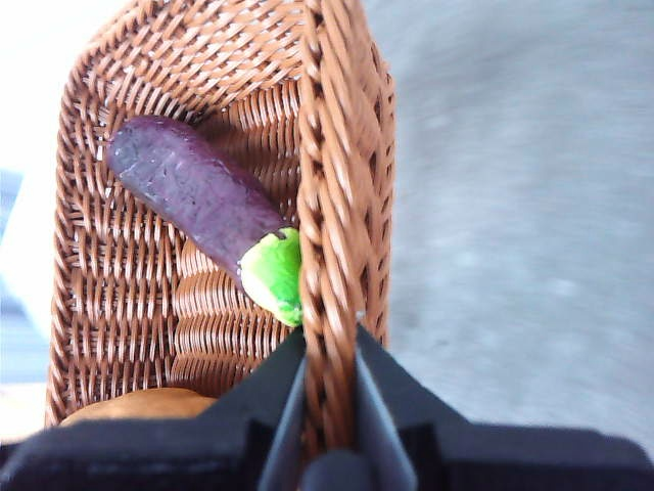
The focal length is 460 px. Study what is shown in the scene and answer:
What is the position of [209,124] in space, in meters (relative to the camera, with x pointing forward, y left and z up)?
(0.267, 0.072, 0.069)

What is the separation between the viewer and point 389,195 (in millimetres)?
171

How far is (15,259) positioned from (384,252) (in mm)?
784

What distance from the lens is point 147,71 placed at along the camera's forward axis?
0.807 feet

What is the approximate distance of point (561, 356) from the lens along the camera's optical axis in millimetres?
271

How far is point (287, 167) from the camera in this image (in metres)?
0.225

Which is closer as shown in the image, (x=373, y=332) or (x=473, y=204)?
(x=373, y=332)

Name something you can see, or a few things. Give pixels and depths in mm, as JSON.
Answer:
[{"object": "eggplant", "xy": [195, 195], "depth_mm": 199}, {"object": "potato", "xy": [144, 404], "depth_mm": 217}]

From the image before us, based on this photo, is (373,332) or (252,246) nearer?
(373,332)

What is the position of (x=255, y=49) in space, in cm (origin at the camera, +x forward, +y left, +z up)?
(22.7, 3.9, 9.6)

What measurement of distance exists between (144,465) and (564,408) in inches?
10.67

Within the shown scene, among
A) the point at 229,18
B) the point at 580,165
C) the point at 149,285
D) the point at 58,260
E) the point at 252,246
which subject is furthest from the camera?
the point at 580,165

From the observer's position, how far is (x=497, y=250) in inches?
11.90

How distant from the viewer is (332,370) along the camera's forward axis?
0.109m

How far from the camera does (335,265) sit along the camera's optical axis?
11.2 cm

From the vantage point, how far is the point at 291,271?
16.5 centimetres

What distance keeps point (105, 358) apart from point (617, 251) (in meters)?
0.285

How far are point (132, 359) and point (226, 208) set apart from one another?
0.367 feet
